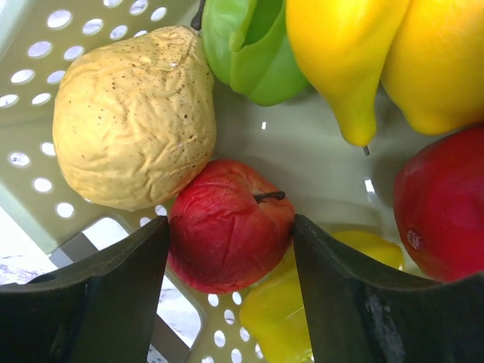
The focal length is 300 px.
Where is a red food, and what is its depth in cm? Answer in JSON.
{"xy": [231, 238], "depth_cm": 12.3}
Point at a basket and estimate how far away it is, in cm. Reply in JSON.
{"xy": [291, 141], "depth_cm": 16.2}
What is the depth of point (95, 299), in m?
0.07
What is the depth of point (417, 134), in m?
0.15
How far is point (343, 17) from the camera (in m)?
0.08
